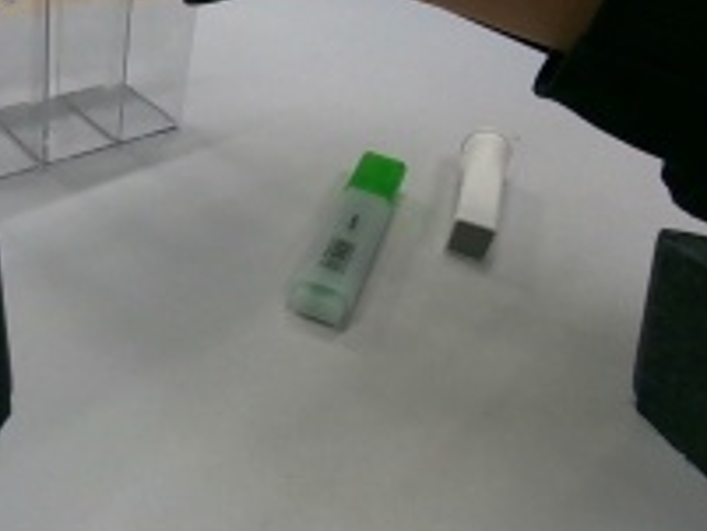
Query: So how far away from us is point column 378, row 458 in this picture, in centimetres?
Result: 26 cm
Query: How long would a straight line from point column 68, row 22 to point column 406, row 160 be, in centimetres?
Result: 20 cm
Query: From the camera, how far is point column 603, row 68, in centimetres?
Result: 23 cm
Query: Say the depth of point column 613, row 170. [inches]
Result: 19 in
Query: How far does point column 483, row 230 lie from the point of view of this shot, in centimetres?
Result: 35 cm
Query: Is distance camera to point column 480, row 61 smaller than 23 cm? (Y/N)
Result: N
